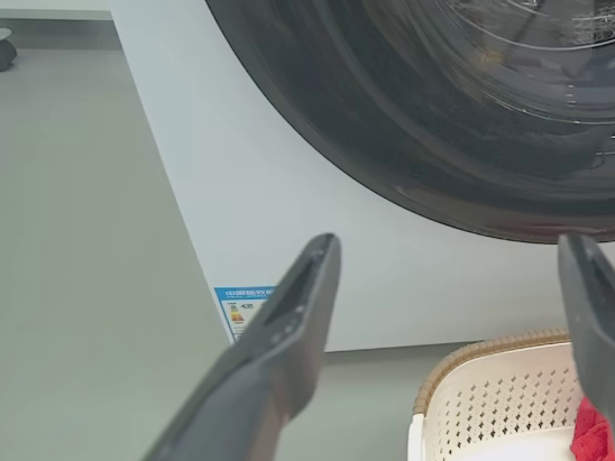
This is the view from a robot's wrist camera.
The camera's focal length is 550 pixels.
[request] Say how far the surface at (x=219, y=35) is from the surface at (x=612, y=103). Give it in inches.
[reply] Around 10.7 inches, point to point.
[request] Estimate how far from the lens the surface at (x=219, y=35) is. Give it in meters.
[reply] 0.359 meters.
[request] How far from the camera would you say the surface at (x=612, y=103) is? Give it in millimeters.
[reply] It's roughly 358 millimeters from the lens.
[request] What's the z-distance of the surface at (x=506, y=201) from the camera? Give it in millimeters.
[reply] I'd say 387 millimeters.
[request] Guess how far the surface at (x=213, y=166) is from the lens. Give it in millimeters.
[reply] Depth: 437 millimeters.
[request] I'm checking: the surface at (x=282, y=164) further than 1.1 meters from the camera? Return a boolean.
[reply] false
